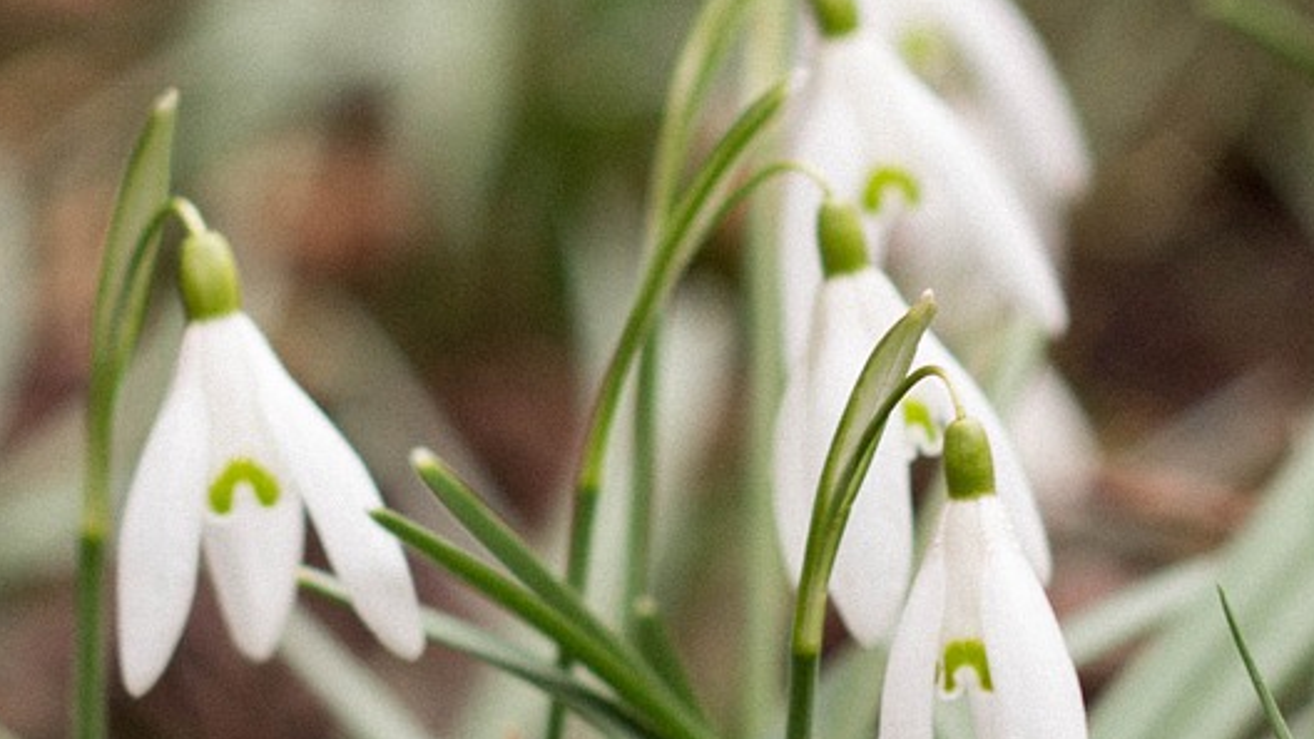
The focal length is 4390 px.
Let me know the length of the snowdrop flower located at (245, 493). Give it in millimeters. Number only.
28

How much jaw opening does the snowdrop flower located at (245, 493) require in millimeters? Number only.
16

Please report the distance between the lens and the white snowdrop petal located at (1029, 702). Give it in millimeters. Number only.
275

